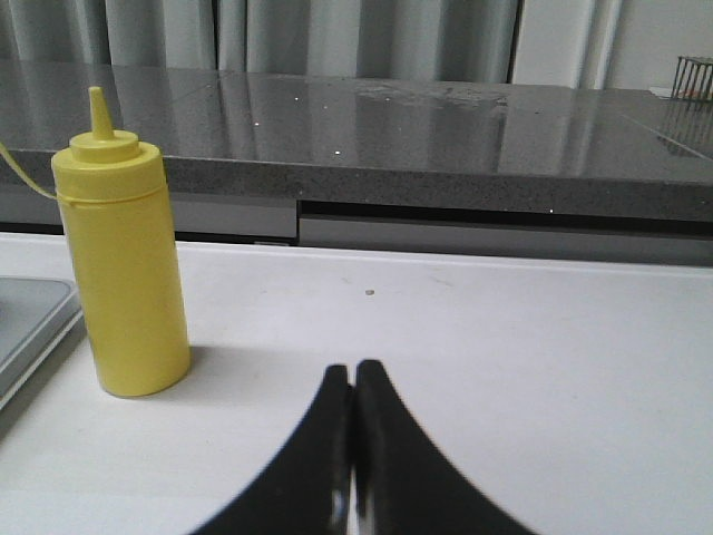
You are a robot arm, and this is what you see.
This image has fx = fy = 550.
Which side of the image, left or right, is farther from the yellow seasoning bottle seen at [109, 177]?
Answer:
Right
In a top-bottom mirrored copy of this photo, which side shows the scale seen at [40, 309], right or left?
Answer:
Left
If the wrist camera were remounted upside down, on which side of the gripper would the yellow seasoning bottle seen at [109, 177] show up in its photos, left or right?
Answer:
Right
